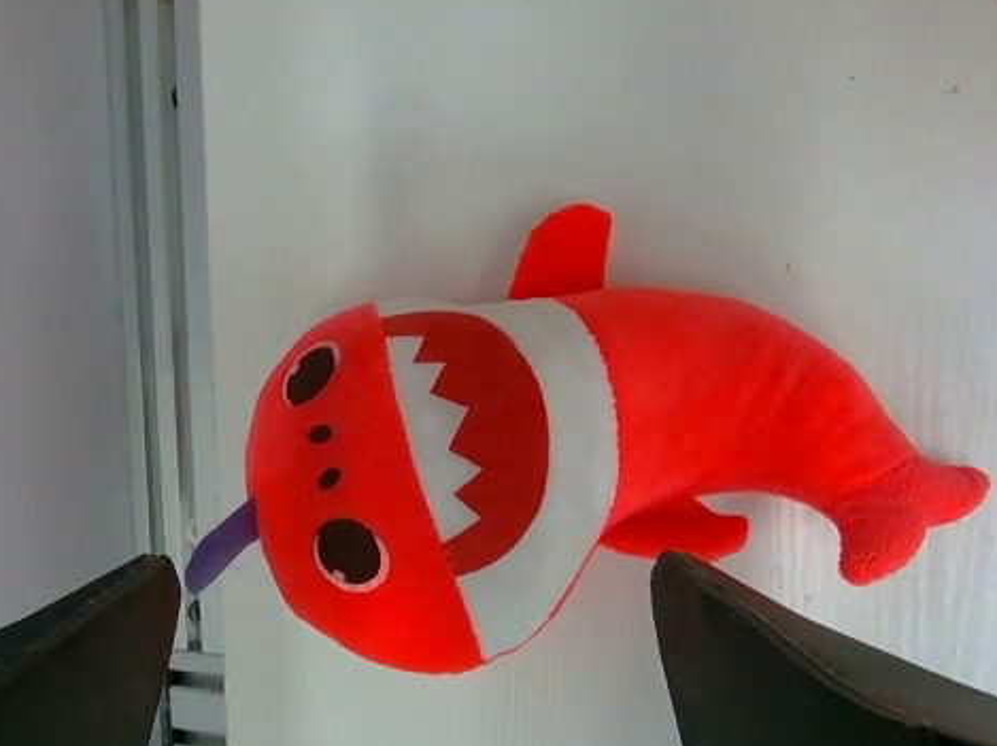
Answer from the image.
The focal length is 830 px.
1. Guess how far the toy is from the lens.
a. 10.5 cm
b. 22.4 cm
b.
2. Follow the gripper's pointing line: does it get within 2.7 cm of the toy?
a. Yes
b. No
b.
